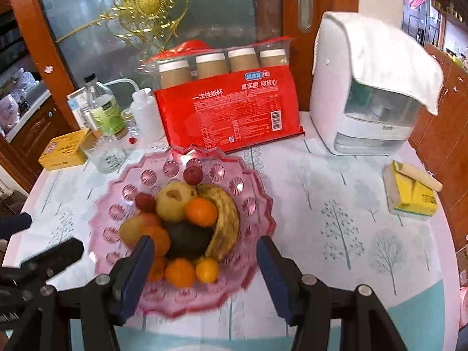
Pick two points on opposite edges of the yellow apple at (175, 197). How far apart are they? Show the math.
Physical span ~ 6.8 cm
Edge pixels: (164, 220), (184, 182)
Span in the image = sqrt((184 - 164)**2 + (220 - 182)**2) = 43 px
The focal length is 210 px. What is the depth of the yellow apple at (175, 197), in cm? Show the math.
Depth = focal length * physical span / span in the image = 210 * 6.8 / 43 = 33.2 cm
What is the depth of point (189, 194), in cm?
31.2
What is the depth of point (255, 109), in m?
0.363
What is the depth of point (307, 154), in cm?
39.7
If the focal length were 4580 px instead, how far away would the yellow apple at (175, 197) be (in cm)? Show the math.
Depth = focal length * physical span / span in the image = 4580 * 6.8 / 43 = 724.3 cm
